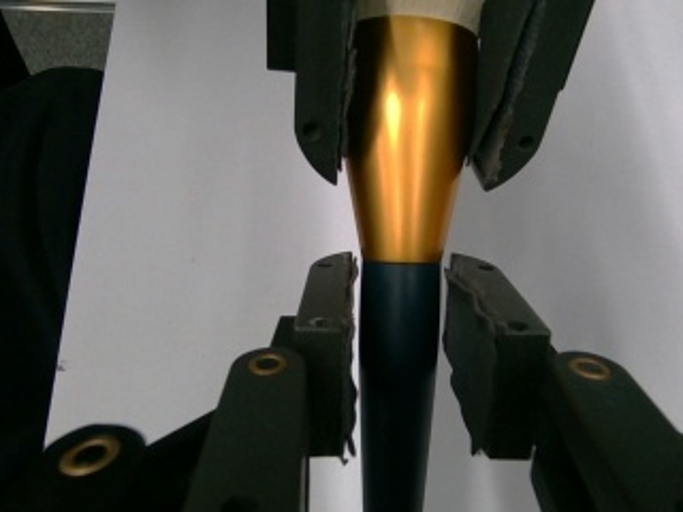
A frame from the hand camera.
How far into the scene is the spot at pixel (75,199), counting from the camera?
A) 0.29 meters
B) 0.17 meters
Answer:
A) 0.29 meters
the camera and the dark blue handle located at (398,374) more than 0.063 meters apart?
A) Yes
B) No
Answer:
A) Yes
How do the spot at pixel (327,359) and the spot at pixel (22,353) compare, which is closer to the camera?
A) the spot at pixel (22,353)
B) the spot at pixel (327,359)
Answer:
B) the spot at pixel (327,359)
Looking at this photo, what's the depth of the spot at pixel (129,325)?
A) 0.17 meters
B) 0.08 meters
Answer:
A) 0.17 meters
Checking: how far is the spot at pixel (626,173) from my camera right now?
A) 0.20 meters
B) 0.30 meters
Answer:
A) 0.20 meters
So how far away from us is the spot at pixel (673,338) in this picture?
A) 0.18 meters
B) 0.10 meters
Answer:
A) 0.18 meters
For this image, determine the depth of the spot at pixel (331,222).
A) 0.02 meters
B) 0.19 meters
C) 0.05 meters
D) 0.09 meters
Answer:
B) 0.19 meters
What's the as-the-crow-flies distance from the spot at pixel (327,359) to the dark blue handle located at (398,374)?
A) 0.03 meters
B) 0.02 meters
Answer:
B) 0.02 meters
